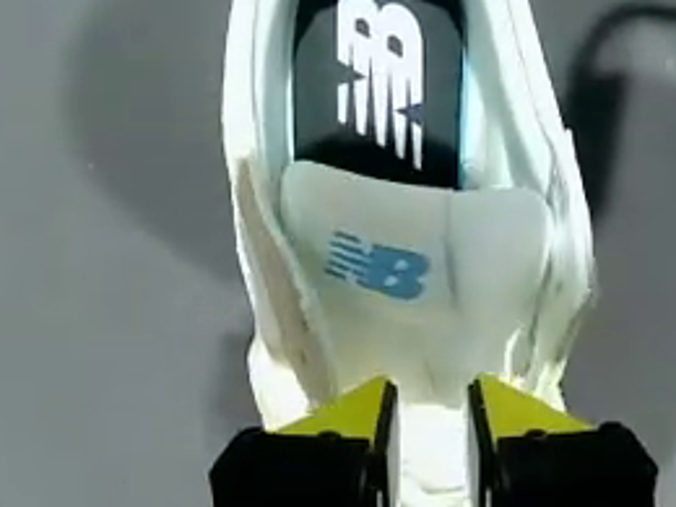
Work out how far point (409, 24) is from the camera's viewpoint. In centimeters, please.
16.5

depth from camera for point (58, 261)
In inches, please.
9.0

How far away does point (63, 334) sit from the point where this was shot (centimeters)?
23.4

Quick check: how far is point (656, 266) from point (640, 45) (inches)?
3.9

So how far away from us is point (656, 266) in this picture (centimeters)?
21.6

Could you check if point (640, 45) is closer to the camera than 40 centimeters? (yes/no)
Yes

